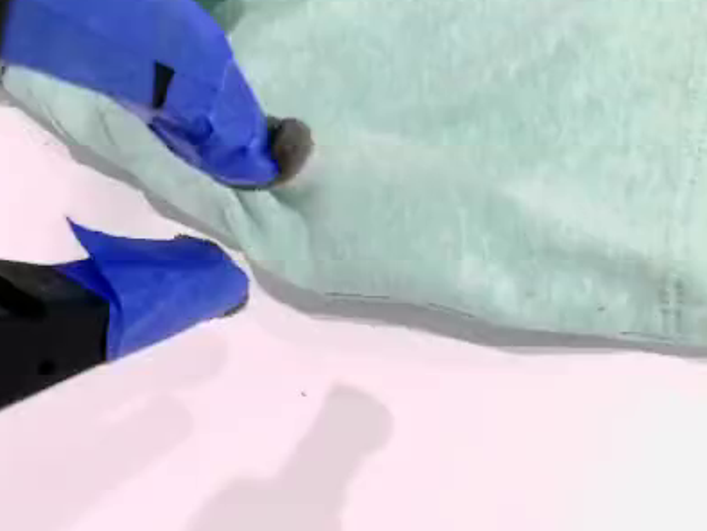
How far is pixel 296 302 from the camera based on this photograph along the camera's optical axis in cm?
18.5

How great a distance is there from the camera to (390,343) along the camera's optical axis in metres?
0.173

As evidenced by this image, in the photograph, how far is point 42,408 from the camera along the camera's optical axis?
192mm

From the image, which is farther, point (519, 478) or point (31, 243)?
point (31, 243)

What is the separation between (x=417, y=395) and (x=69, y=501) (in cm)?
8.9

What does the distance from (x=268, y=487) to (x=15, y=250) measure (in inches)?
4.31

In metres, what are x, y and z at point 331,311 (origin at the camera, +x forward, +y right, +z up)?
(0.181, -0.005, -0.012)

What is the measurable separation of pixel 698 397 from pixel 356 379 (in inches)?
2.65

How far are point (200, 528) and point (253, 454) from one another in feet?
0.069

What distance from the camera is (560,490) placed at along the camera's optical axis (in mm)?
148

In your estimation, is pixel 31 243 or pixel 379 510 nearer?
pixel 379 510

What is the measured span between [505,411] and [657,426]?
2.8 centimetres

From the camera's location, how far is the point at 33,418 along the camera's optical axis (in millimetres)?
191

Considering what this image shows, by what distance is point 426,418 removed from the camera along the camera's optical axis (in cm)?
16.3

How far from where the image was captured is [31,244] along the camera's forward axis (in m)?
0.216

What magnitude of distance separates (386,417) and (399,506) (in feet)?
0.067

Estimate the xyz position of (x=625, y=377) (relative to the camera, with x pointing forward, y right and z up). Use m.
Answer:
(0.153, 0.052, -0.024)

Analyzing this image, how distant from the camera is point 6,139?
23.8 cm

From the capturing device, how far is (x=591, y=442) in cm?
15.0

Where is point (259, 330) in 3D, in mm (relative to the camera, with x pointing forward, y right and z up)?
(185, -23, -18)
